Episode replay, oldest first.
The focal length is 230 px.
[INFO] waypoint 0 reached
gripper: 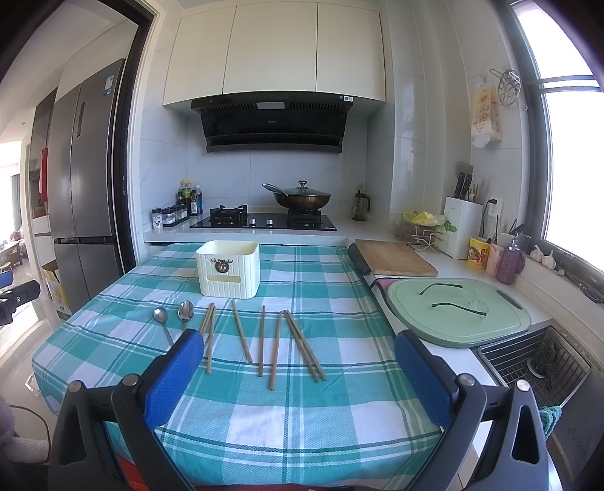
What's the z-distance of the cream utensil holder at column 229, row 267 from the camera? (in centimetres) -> 57.2 centimeters
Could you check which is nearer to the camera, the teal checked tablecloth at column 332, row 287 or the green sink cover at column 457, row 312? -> The green sink cover
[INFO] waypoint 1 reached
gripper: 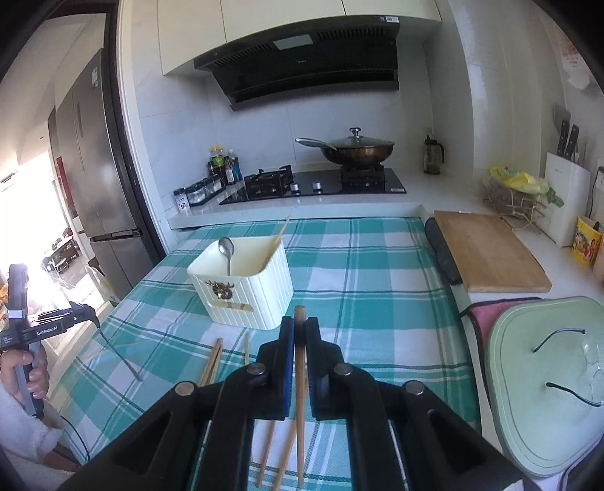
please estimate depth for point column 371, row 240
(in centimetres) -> 61.4 centimeters
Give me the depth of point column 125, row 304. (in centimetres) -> 53.5 centimeters
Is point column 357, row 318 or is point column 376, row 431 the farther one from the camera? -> Point column 357, row 318
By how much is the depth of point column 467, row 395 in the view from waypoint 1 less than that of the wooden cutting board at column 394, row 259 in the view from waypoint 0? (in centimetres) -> 49.5 centimeters
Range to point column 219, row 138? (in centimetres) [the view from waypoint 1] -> 123.5 centimeters
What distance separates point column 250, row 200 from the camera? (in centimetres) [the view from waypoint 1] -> 90.1 centimeters
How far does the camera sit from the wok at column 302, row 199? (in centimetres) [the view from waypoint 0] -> 114.5 centimeters
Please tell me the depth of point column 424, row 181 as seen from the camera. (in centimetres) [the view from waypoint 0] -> 100.7 centimeters
